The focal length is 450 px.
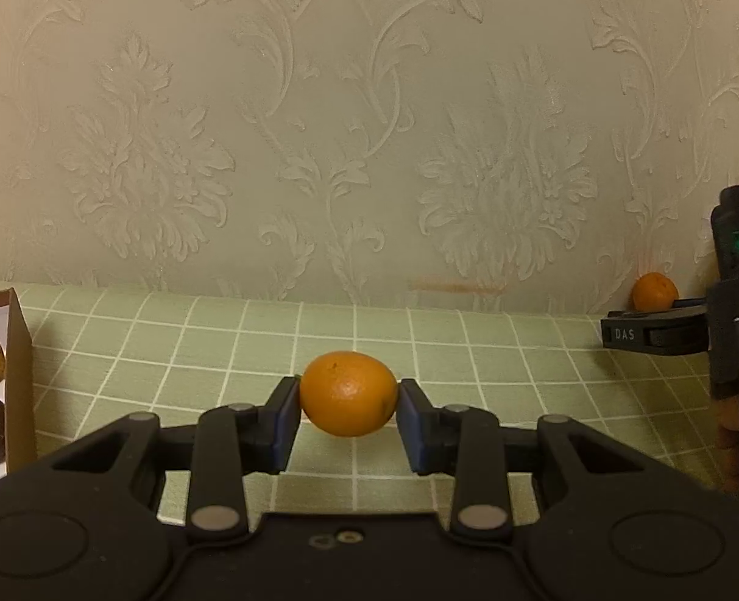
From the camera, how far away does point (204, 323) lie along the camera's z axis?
0.290 m

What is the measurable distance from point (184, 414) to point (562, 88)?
313 millimetres

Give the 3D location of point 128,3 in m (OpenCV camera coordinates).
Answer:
(-0.156, -0.193, 0.218)

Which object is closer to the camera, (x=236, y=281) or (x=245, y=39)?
(x=245, y=39)

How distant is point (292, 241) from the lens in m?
0.321

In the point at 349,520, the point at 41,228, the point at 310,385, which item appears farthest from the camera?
the point at 41,228

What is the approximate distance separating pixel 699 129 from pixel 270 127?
336 millimetres

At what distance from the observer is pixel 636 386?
0.271m

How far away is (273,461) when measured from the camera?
0.337ft

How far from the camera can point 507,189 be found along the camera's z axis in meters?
0.306

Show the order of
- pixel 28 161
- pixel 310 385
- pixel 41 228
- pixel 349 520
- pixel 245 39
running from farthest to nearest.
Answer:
1. pixel 41 228
2. pixel 28 161
3. pixel 245 39
4. pixel 310 385
5. pixel 349 520

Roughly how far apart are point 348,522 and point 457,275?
11.51 inches

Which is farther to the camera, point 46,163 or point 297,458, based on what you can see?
point 46,163

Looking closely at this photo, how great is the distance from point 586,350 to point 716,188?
0.199m

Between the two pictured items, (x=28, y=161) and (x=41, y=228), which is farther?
(x=41, y=228)

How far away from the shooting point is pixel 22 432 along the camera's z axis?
0.552 ft

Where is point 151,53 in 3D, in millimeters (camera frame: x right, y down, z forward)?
(-142, -161, 240)

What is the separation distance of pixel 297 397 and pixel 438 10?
241 millimetres

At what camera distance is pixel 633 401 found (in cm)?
25.9

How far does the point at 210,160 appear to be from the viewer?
28.5 centimetres

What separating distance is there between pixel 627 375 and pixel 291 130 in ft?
0.936

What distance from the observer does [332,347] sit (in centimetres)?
28.4

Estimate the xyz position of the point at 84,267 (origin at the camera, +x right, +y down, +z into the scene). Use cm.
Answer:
(-23.3, -2.5, 32.0)
